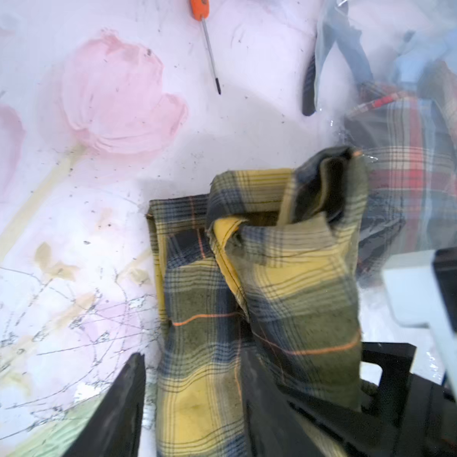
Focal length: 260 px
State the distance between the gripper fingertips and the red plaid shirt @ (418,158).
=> 32.6 centimetres
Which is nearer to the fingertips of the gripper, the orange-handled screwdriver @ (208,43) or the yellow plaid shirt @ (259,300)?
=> the yellow plaid shirt
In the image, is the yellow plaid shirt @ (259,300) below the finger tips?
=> no
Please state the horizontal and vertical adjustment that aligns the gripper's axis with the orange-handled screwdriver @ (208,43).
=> right: 1.6 centimetres, up: 12.3 centimetres
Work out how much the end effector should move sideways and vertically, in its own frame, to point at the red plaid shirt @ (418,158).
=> right: 24.5 centimetres, up: 2.1 centimetres
